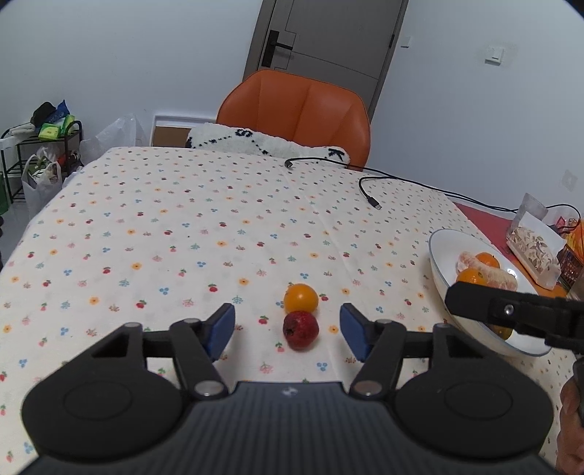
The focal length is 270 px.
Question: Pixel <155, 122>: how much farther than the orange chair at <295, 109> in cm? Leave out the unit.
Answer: 54.6

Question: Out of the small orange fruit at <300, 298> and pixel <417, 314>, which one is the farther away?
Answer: pixel <417, 314>

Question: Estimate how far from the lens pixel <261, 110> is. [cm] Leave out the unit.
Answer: 78.4

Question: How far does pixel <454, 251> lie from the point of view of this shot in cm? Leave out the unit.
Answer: 30.6

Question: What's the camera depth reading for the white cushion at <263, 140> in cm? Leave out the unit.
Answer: 73.6

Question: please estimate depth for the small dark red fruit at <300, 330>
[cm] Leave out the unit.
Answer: 16.8

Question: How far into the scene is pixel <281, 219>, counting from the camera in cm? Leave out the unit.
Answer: 30.3

